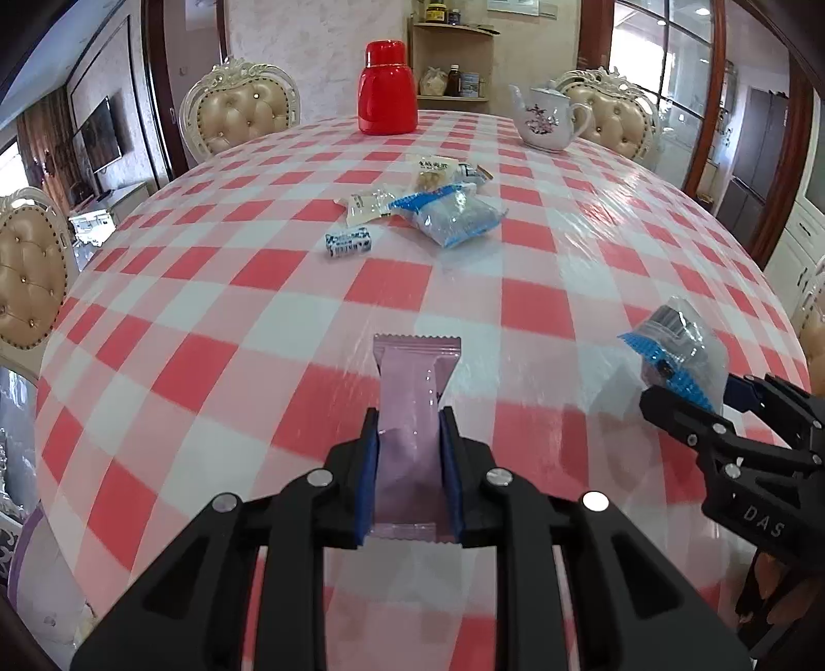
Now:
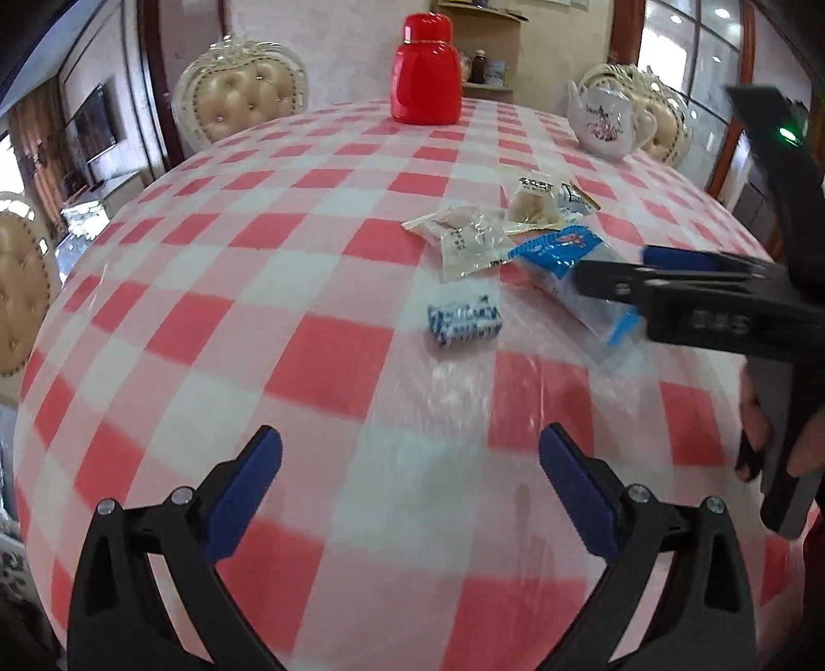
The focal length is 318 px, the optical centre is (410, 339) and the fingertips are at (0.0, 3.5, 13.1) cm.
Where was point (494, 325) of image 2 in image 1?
[363, 241]
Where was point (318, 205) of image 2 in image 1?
[284, 194]
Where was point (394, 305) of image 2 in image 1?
[313, 240]
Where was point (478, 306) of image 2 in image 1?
[355, 232]
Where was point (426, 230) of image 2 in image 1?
[346, 202]
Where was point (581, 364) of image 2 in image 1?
[429, 264]
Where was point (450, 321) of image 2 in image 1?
[336, 240]
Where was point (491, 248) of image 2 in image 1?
[382, 205]
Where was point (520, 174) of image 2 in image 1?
[422, 159]
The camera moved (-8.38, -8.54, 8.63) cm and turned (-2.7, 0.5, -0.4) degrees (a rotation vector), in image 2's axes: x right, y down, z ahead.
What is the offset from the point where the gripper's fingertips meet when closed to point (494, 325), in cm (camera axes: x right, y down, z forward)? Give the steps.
In image 1: (363, 241)
Lens distortion: small
Without the rotation = (363, 241) rotated by (2.7, -0.5, 0.4) degrees = (360, 224)
Parallax in x = 360 - 494 = -134 px
Pixels from centre = 360 - 410 = -50 px
Depth = (focal length * move right - pixels from centre * move ahead) / parallax = (318 * (-8.38) - (-50) * 8.63) / (-134) = (-2664.84 - (-431.5)) / (-134) = -2233.34 / (-134) = 16.7 cm
Right of the camera = (x - centre x) * depth / focal length = (494 - 410) * 16.7 / 318 = 4.4 cm
Down from the camera = (y - centre y) * depth / focal length = (325 - 339) * 16.7 / 318 = -0.7 cm
From the fingertips = (right, down, depth) - fingertips = (4.4, -0.7, 16.7) - (0.0, 3.5, 13.1) = (4.4, -4.2, 3.6) cm
Between the fingers? no
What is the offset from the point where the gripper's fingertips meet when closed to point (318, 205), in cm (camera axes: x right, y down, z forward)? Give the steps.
In image 1: (284, 194)
Lens distortion: too large to triangulate
Depth by eye ≈ 27.1 cm
Right of the camera ≈ -8.6 cm
Down from the camera ≈ -12.6 cm
From the fingertips = (right, down, depth) - fingertips = (-8.6, -12.6, 27.1) - (0.0, 3.5, 13.1) = (-8.6, -16.1, 14.0) cm
Between the fingers? no
